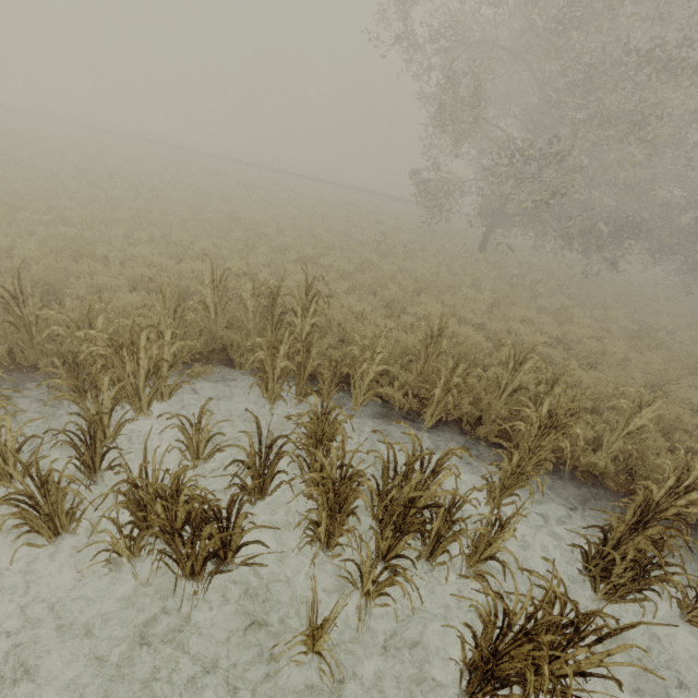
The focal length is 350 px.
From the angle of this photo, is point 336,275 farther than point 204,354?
Yes

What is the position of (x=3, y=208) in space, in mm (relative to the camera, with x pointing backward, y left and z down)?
(-9789, 9682, -3931)

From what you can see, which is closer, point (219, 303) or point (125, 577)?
point (125, 577)

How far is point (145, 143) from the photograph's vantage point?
99.1ft

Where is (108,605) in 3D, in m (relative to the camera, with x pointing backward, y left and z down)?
(-3.60, 2.48, 2.65)

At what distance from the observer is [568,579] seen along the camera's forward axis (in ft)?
15.2

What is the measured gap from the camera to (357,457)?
5637 mm

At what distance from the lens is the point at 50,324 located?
6.31 meters

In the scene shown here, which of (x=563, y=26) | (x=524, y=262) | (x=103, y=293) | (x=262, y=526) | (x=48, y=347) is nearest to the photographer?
(x=262, y=526)

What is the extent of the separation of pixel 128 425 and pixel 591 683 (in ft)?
21.6

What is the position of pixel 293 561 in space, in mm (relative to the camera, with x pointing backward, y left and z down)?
(-4301, 679, 2614)

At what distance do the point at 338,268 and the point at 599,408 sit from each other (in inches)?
335

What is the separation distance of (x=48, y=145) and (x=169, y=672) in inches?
1111

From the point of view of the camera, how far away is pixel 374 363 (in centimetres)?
568

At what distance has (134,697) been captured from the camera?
10.2 ft

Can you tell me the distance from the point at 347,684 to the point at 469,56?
77.0 feet

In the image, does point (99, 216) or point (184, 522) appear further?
point (99, 216)

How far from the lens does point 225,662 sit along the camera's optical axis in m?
3.43

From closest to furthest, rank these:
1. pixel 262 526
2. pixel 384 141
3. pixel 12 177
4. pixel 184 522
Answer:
pixel 262 526 < pixel 184 522 < pixel 12 177 < pixel 384 141

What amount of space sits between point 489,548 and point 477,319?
7.39 metres

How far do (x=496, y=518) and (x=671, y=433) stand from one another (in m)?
6.20

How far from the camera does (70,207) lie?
1185cm

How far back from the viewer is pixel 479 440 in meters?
6.34
